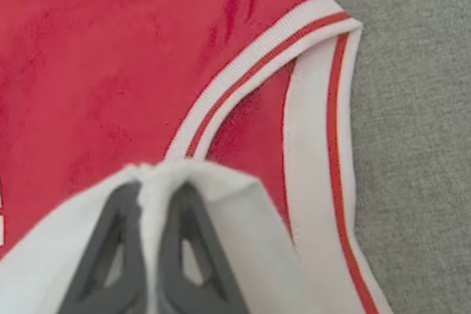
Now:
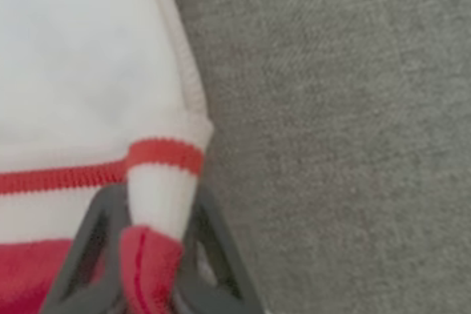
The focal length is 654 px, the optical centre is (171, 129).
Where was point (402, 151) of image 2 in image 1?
out of view
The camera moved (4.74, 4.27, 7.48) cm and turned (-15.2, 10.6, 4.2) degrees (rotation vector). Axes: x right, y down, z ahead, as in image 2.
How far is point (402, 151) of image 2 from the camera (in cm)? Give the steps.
In image 1: out of view, so can't triangulate
Depth by eye ≈ 11.3 cm
